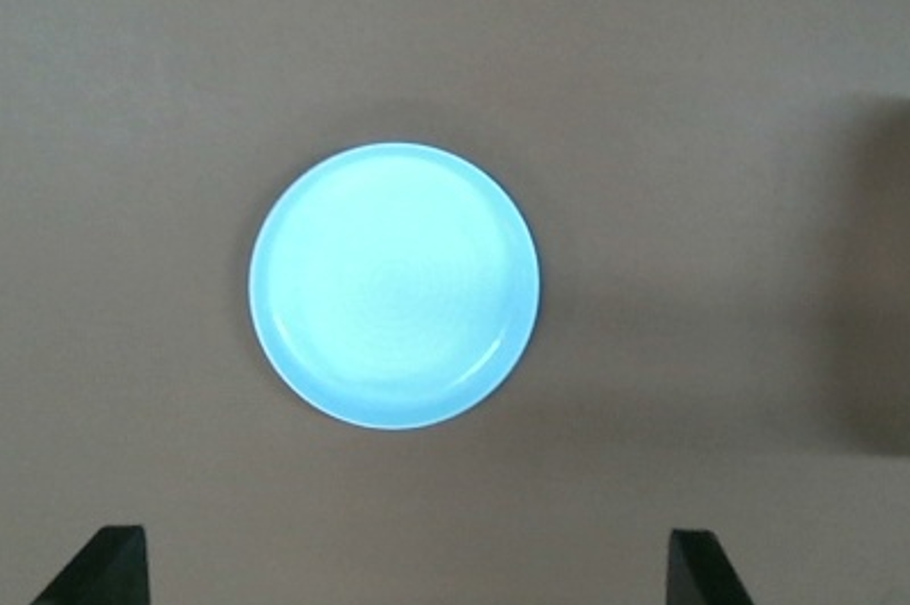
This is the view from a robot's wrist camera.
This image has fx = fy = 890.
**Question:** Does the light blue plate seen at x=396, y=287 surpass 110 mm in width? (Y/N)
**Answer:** Y

